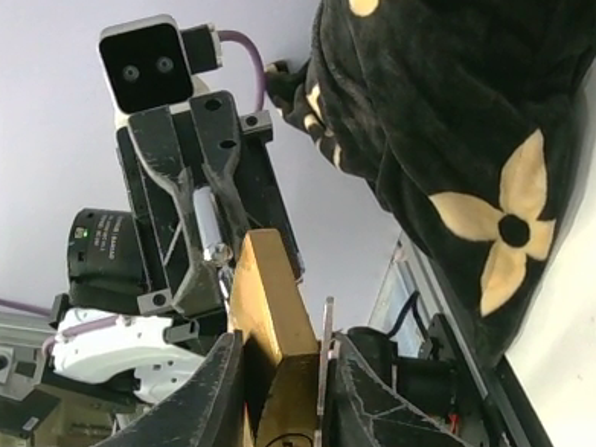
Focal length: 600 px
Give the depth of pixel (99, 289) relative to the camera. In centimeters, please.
It's about 36.5 centimeters away.
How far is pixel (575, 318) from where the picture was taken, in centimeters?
Looks like 45.7 centimeters.
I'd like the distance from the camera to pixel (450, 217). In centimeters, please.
The depth is 51.1 centimeters.
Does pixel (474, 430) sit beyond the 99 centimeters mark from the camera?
no
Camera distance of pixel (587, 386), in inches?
Depth: 16.8 inches.
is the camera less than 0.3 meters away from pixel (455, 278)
no
